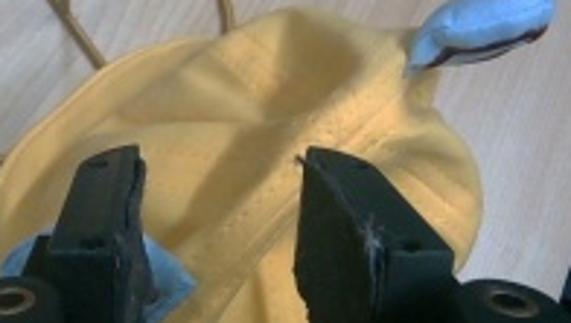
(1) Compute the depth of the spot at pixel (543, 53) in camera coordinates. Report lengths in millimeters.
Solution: 362 millimeters
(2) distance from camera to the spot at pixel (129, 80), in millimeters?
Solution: 268 millimeters
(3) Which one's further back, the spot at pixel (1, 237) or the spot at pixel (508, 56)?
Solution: the spot at pixel (508, 56)
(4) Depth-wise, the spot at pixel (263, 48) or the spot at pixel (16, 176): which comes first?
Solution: the spot at pixel (263, 48)
